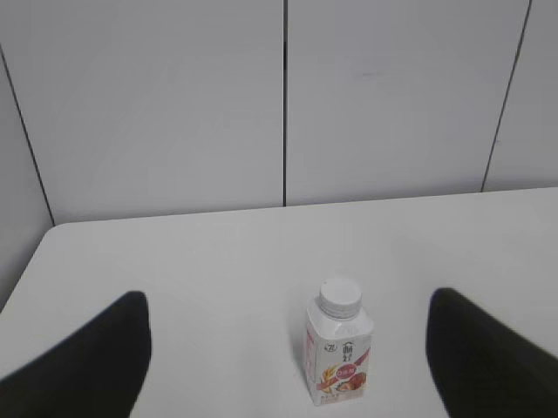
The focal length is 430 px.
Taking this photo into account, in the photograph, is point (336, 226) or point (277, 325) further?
point (336, 226)

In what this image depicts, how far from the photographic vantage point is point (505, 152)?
2.490 feet

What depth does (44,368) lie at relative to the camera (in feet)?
0.27

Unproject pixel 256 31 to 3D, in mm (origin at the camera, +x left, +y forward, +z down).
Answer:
(32, 612, -232)

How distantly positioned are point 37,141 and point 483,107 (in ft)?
2.32

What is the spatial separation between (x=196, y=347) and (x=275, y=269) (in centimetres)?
15.8

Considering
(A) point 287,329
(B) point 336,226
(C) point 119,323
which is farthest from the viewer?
(B) point 336,226

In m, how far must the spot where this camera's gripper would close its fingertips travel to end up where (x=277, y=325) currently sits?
0.41

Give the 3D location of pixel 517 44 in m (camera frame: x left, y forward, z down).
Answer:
(-0.367, 0.666, -0.231)

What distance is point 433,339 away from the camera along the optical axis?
115mm

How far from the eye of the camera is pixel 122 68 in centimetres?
61.7

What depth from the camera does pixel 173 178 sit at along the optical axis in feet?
2.34

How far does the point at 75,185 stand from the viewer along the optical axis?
700 millimetres

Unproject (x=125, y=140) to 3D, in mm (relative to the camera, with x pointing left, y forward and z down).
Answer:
(240, 671, -85)

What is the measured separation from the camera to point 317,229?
2.232 ft

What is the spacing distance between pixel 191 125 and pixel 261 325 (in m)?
0.33

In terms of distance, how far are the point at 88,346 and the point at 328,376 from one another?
0.33 metres

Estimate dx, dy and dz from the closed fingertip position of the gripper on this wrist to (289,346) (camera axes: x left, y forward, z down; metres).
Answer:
(-0.008, 0.362, 0.134)

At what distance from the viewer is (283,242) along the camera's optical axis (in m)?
0.65

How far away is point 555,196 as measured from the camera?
2.460ft

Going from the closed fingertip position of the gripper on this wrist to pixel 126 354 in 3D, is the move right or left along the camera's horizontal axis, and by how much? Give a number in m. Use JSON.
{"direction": "left", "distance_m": 0.039}

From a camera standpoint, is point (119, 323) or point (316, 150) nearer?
point (119, 323)

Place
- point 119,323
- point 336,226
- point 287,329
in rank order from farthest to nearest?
point 336,226 → point 287,329 → point 119,323

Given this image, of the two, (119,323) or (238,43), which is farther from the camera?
(238,43)

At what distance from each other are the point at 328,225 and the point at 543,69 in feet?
1.39

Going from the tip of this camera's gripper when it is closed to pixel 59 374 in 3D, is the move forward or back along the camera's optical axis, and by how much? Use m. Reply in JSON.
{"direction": "back", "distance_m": 0.040}

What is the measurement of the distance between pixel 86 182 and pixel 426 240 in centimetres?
54.4
